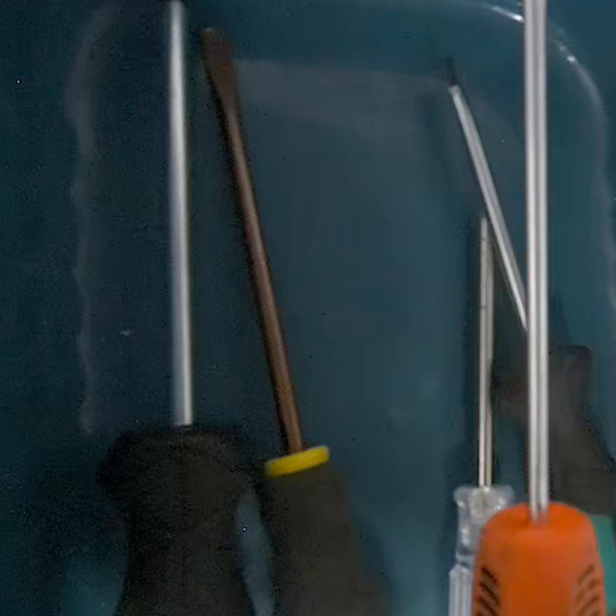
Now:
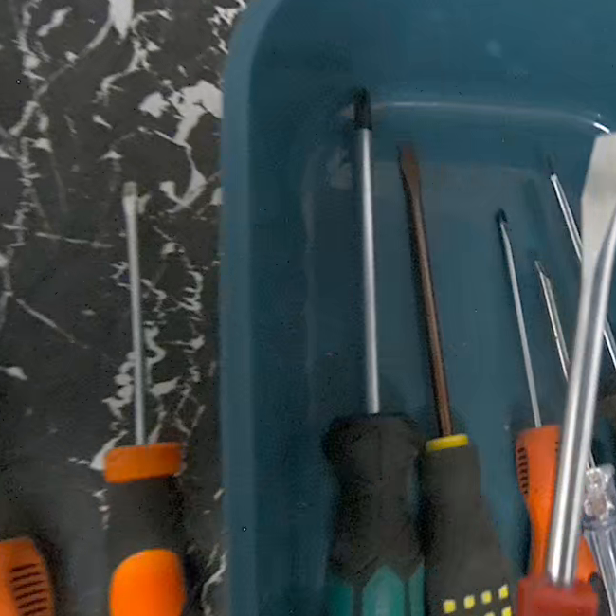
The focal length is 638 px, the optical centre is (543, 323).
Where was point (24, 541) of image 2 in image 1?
out of view
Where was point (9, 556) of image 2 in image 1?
out of view
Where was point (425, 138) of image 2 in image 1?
[270, 23]
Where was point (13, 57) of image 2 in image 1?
out of view
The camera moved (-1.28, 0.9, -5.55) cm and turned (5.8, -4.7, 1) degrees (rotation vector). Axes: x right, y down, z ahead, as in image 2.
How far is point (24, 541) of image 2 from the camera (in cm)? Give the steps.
Match in image 1: out of view, so can't triangulate
Estimated depth ≈ 16.3 cm
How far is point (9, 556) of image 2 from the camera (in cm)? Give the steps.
Match in image 1: out of view, so can't triangulate
Estimated depth ≈ 15.7 cm
